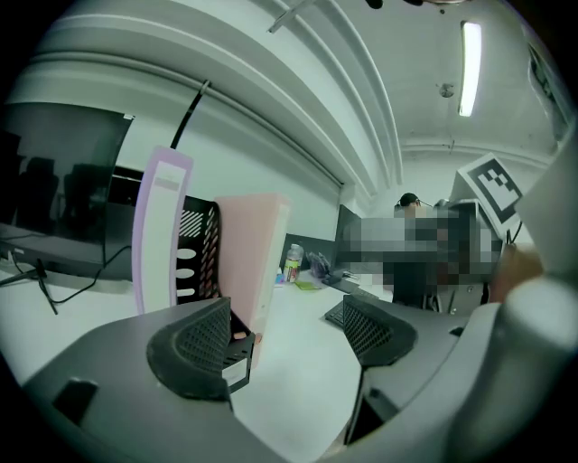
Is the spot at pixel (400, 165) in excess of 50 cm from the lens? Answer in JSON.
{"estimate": true}

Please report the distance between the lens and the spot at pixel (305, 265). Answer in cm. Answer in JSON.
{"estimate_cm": 91.9}

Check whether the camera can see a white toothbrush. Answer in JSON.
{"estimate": false}

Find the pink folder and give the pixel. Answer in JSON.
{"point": [248, 262]}

